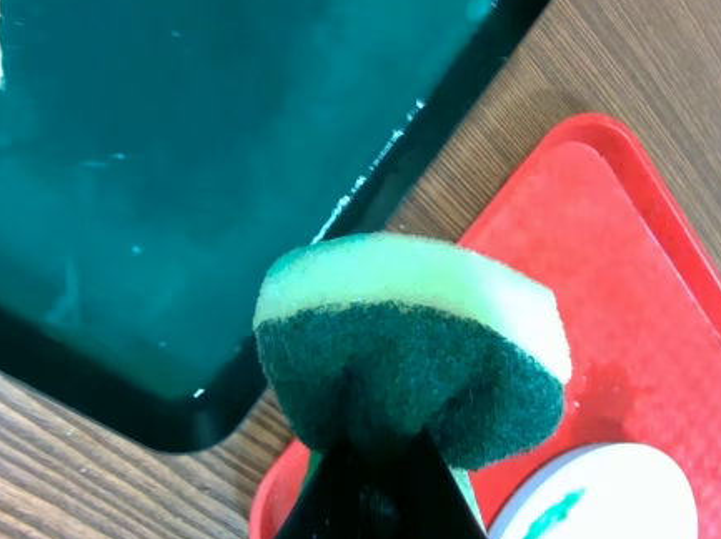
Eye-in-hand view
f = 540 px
- For my lab report, what is the width of the green sponge at (412, 338)?
- To fit around the green sponge at (412, 338), the fingers should spread 34 mm.
- What would the green sponge at (412, 338) measure tip to tip?
- The longest measurement of the green sponge at (412, 338) is around 48 mm.
- Tell me which of the dark green black-rimmed tray at (215, 122) and the green sponge at (412, 338) is more distant from the lens.
- Of the two, the dark green black-rimmed tray at (215, 122) and the green sponge at (412, 338), the farther is the dark green black-rimmed tray.
